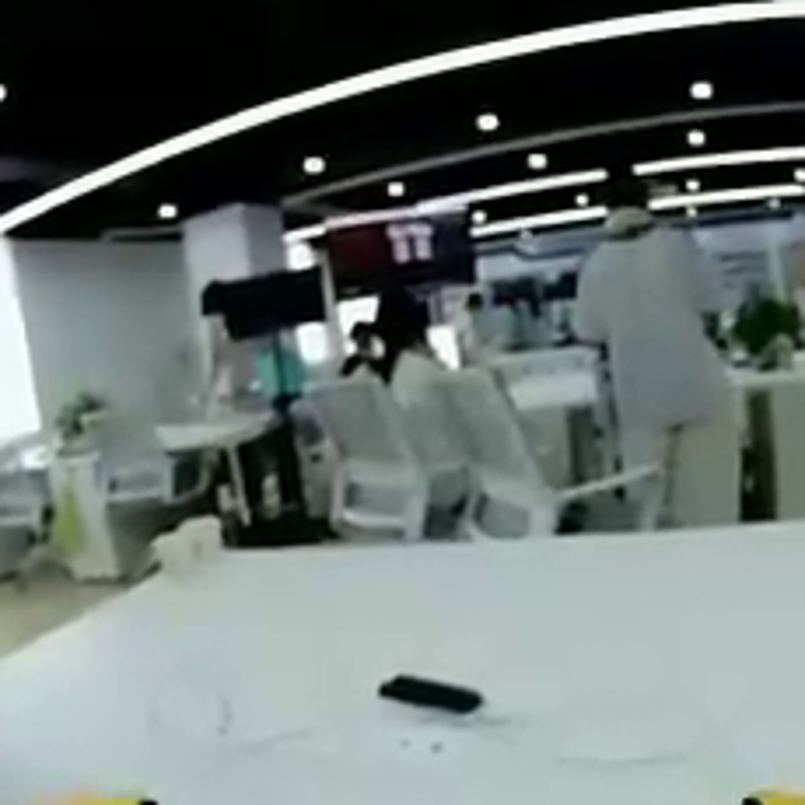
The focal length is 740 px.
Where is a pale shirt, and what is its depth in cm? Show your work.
Pixel: (652, 295)
Opposite edges: (642, 230), (658, 428)
Size in pixels = √((658 − 642)² + (428 − 230)²) = 199 px
Actual size ≈ 64.3 cm
Depth = focal length × actual size / size in pixels = 740 × 64.3 / 199 = 239.1 cm
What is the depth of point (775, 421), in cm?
263.7
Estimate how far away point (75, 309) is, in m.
5.508
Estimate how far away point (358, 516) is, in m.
2.468
